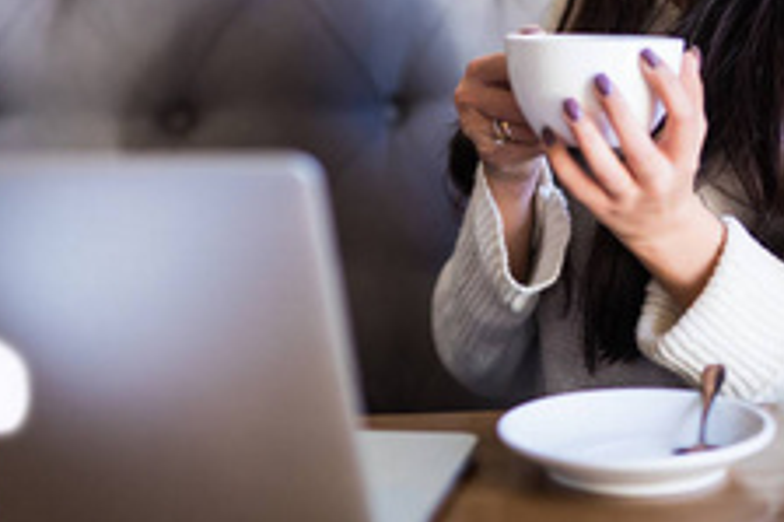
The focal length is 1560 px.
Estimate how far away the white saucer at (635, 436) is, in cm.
83.4
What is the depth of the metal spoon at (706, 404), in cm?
84.0
